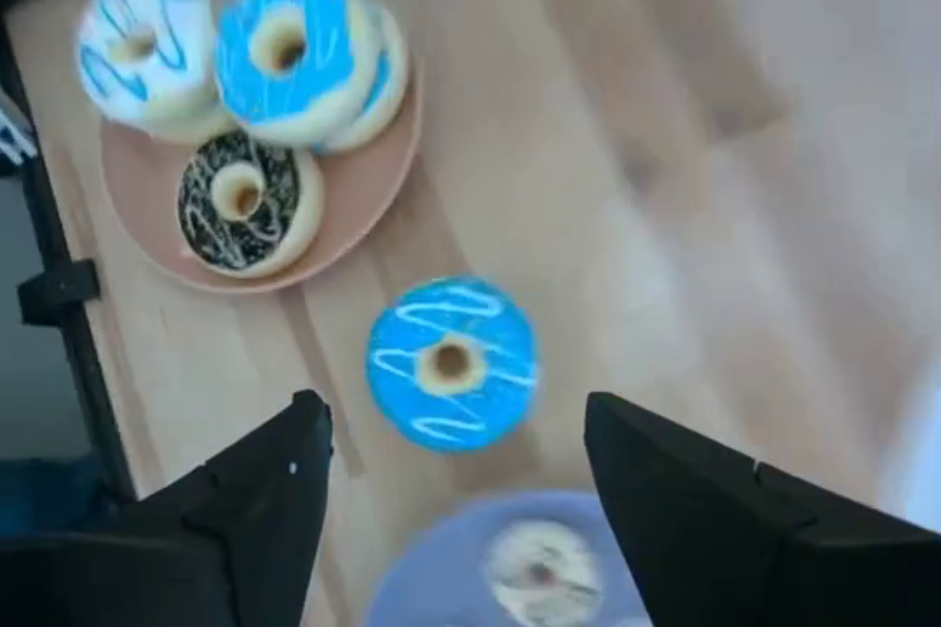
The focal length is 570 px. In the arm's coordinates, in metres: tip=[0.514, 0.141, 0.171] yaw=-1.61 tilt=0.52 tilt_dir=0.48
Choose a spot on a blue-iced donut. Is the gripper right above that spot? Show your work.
Blue-iced donut: pixel (453, 363)
Spot straight below the gripper: (524, 385)
Gap right in the image ≈ -0.032 m
Gap up in the image ≈ 0.010 m
Image right, in the arm's axes = (cos(yaw), sin(yaw)) = (cos(-1.61), sin(-1.61)) = (-0.039, -0.999)
Image up, in the arm's axes = (-sin(yaw), cos(yaw)) = (0.999, -0.039)
Move = gap right × image right + gap up × image up = -0.032 × (-0.039, -0.999) + 0.010 × (0.999, -0.039) = (0.011, 0.032) m
Target = tip + move = (0.514, 0.141) + (0.011, 0.032) = (0.525, 0.173) m
Distance to move = √(0.011² + 0.032²) = 0.034 m
Lined up (within 0.02 m)? 0.034 ≥ 0.02, so no
